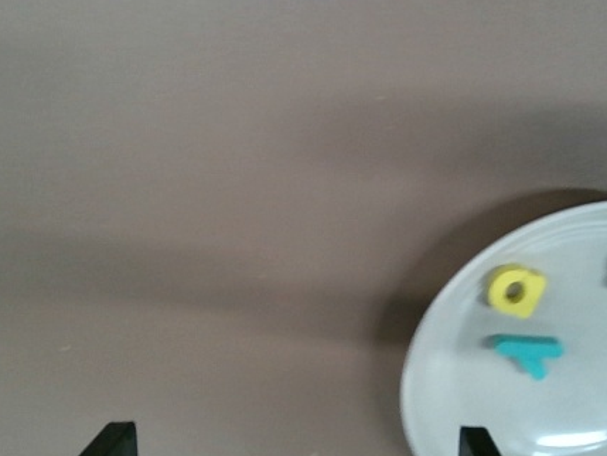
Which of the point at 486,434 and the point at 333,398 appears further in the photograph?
the point at 333,398

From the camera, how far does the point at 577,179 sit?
0.829ft

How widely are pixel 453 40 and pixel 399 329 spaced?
14.5 centimetres

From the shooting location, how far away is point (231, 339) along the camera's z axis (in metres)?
0.295

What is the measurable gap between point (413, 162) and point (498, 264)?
66mm

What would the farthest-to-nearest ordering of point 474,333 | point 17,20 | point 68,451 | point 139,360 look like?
point 68,451
point 139,360
point 474,333
point 17,20

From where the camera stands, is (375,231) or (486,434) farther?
(375,231)

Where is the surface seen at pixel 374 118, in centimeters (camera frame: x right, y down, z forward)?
(3.3, -5.0, 25.0)

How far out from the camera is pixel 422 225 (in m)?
0.266

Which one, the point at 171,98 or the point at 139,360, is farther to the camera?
the point at 139,360

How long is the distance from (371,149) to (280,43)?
0.062 meters

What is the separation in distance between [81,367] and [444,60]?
9.76 inches

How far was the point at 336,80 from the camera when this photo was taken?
24.6cm

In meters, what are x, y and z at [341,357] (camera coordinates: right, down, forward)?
(0.021, 0.070, 0.294)

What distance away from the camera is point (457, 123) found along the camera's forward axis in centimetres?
24.8

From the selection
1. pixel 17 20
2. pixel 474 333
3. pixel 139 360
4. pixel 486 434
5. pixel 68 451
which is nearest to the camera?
pixel 486 434

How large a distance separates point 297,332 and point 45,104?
0.164 m

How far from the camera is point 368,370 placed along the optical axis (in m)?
0.296

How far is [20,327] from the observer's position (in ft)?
0.987

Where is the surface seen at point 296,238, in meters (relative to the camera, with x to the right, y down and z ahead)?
(-0.003, 0.005, 0.273)

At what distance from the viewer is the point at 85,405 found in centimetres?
31.6

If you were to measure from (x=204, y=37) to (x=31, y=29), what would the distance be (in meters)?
0.076

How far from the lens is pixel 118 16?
9.58 inches
